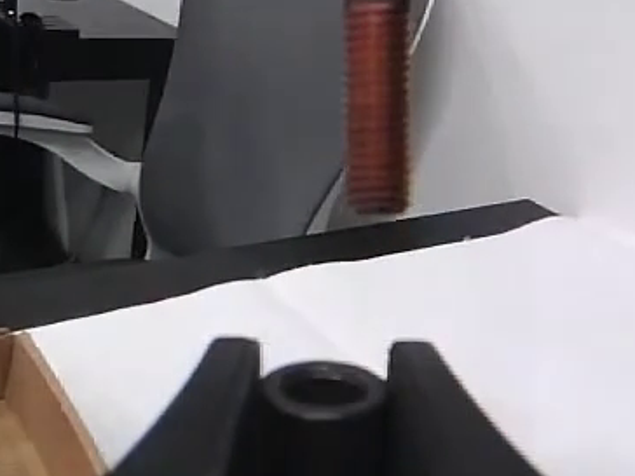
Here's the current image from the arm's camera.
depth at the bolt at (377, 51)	10.8 cm.
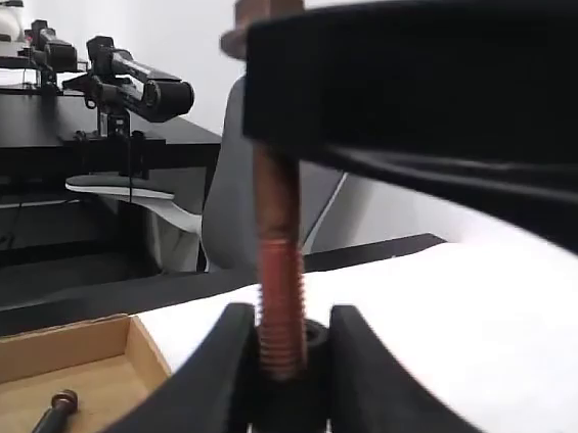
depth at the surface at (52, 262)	207.4 cm.
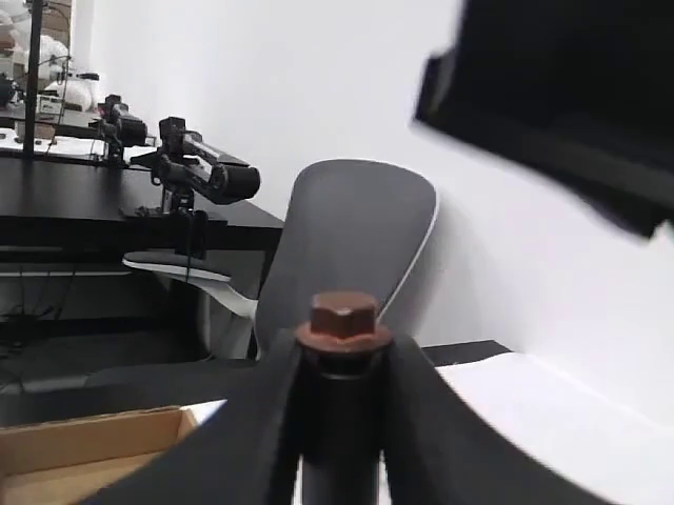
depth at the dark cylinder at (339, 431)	10.1 cm.
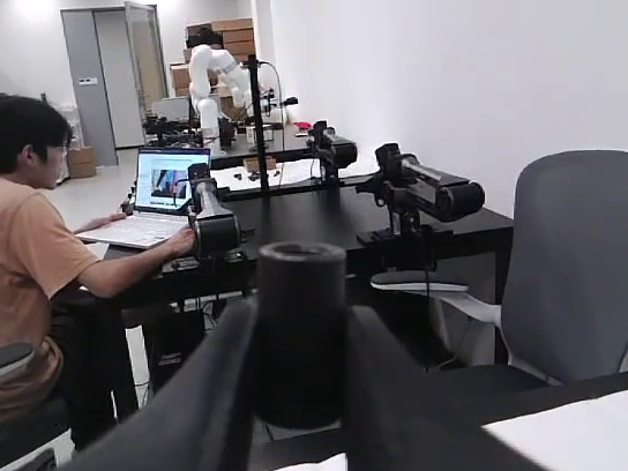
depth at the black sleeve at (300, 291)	10.9 cm.
